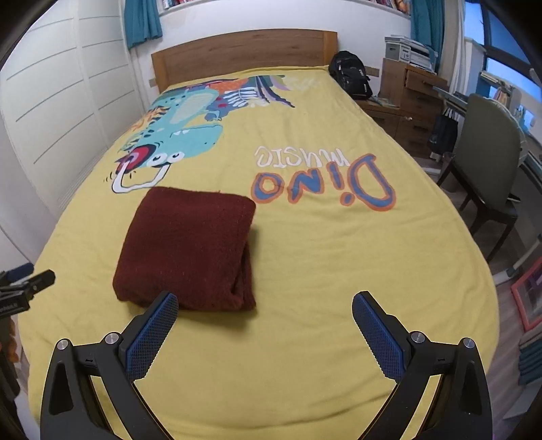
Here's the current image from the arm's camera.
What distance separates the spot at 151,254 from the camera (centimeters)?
Approximately 30.6 cm.

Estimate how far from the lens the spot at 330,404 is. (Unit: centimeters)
The depth is 21.2 cm.

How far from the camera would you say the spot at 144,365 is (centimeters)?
Its depth is about 6.4 cm.

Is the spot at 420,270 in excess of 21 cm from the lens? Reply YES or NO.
YES

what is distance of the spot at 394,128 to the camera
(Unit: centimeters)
It's 136.2 cm away.

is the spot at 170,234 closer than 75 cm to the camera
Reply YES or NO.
YES

